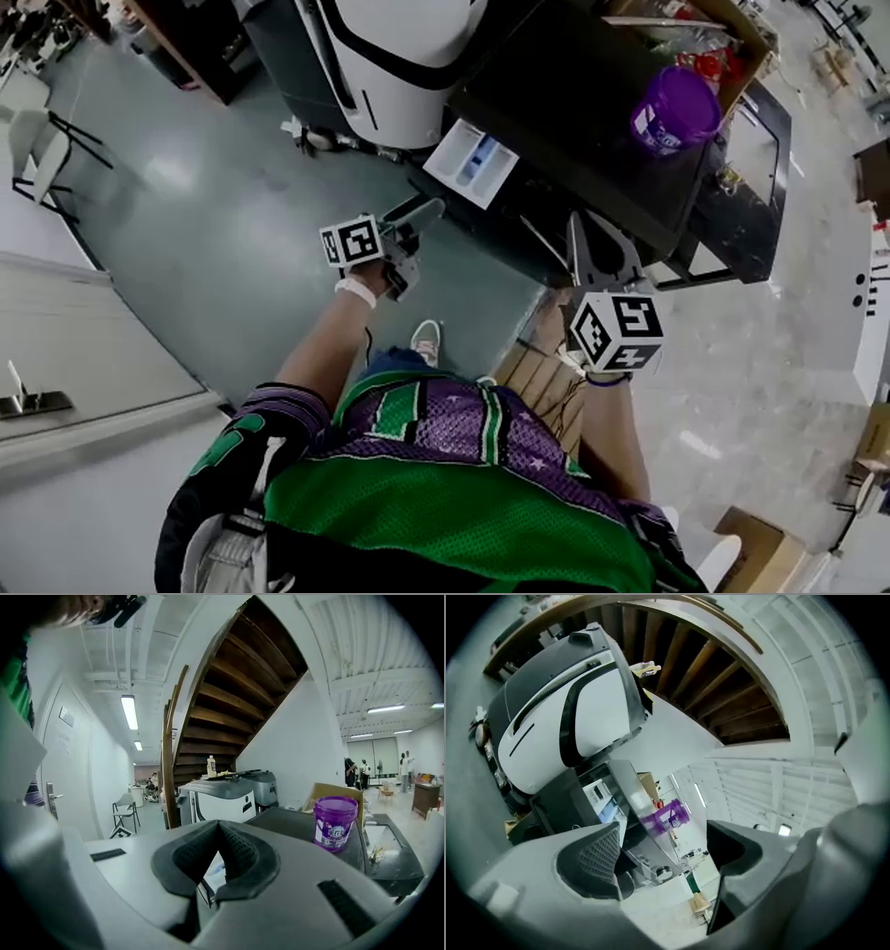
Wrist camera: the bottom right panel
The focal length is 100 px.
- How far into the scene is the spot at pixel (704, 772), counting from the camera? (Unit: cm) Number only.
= 358.2
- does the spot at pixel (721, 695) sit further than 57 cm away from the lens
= Yep
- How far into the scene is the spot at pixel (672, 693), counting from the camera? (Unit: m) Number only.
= 1.419
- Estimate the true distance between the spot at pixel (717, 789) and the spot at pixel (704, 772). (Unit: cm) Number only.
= 76.5
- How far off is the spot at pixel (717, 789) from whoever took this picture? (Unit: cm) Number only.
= 323.3
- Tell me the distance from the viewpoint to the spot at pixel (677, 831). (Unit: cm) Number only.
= 614.6
